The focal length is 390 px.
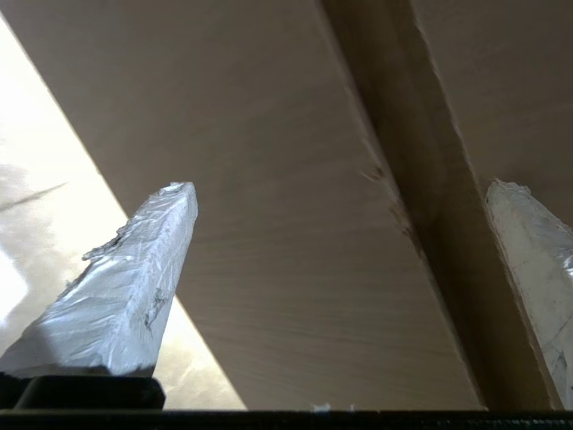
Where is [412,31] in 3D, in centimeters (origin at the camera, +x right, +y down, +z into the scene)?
(4.1, -5.9, 12.0)

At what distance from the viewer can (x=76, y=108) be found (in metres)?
0.28

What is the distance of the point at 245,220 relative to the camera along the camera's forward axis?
8.74 inches

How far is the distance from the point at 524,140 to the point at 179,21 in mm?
152

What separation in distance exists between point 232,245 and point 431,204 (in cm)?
13.4

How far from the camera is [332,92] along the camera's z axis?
14.7cm

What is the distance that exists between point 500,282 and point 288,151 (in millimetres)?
105

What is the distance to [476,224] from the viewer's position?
14.1 centimetres

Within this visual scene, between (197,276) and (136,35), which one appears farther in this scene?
(197,276)

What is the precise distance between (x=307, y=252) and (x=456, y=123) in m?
0.10

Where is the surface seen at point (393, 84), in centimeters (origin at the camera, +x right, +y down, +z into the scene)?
(3.9, -4.7, 13.5)

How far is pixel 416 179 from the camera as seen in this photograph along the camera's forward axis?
14.8cm

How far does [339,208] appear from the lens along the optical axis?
174mm

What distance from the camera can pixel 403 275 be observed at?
171 millimetres

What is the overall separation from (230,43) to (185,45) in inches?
1.15

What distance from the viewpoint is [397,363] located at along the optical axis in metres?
0.20

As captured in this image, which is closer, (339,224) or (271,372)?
(339,224)

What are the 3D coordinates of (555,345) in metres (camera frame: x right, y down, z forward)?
(0.059, 0.029, 0.079)

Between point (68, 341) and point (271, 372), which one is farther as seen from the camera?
point (271, 372)

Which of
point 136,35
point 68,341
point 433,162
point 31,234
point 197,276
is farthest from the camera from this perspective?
point 31,234

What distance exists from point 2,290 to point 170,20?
385 mm

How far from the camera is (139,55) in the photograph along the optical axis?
20.5cm

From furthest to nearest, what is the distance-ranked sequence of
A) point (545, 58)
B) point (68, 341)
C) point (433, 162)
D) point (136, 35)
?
point (136, 35) > point (433, 162) > point (545, 58) > point (68, 341)
